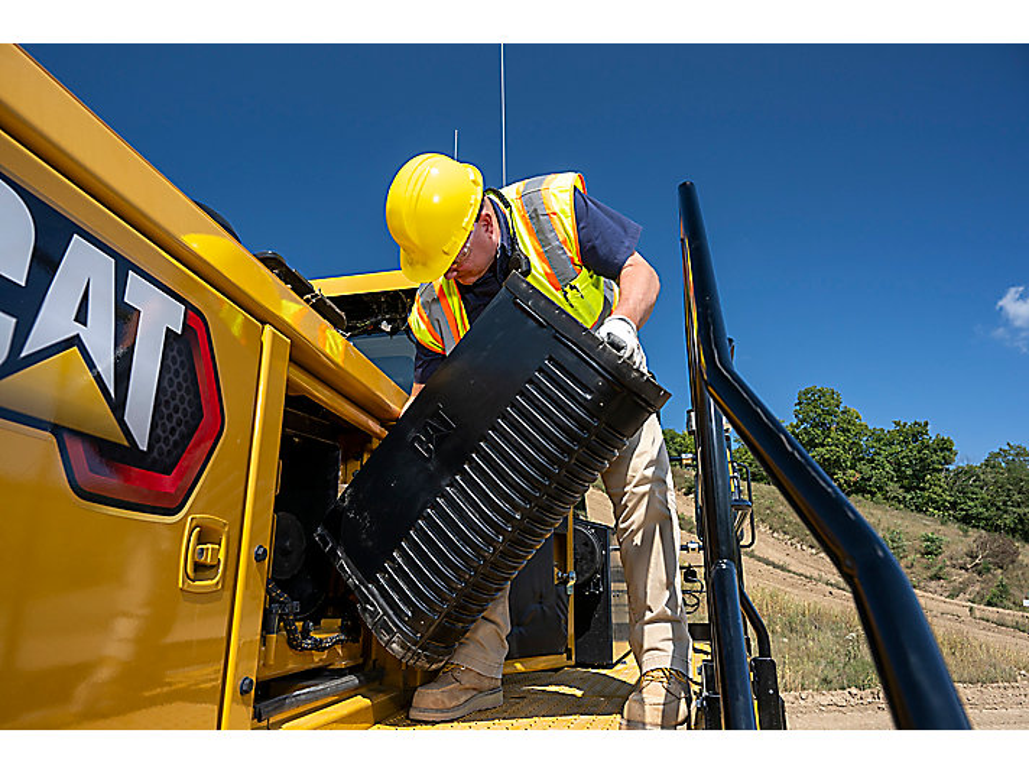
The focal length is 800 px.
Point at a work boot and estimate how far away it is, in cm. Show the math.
Position in the image: (455, 694)
Opposite edges: (411, 706), (499, 684)
Apparent span = sqrt((499 - 411)^2 + (706 - 684)^2) = 91 px
Real span: about 20.9 cm
Distance from the camera = focal length * real span / apparent span = 800 * 20.9 / 91 = 183.7 cm
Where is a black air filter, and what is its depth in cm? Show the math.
Position in the image: (483, 472)
Opposite edges: (367, 622), (587, 330)
Apparent span = sqrt((587 - 367)^2 + (622 - 330)^2) = 366 px
Real span: about 73.8 cm
Distance from the camera = focal length * real span / apparent span = 800 * 73.8 / 366 = 161.3 cm
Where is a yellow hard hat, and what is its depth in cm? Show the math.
Position in the image: (432, 213)
Opposite edges: (416, 281), (445, 156)
Apparent span = sqrt((445 - 416)^2 + (281 - 156)^2) = 128 px
Real span: about 30.4 cm
Distance from the camera = focal length * real span / apparent span = 800 * 30.4 / 128 = 190.0 cm
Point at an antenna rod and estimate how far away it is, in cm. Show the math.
Position in the image: (503, 122)
Opposite edges: (502, 44), (503, 184)
Apparent span = sqrt((503 - 502)^2 + (184 - 44)^2) = 140 px
Real span: about 44.3 cm
Distance from the camera = focal length * real span / apparent span = 800 * 44.3 / 140 = 253.1 cm
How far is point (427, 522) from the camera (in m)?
1.62
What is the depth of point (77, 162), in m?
1.07
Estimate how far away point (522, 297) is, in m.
1.67
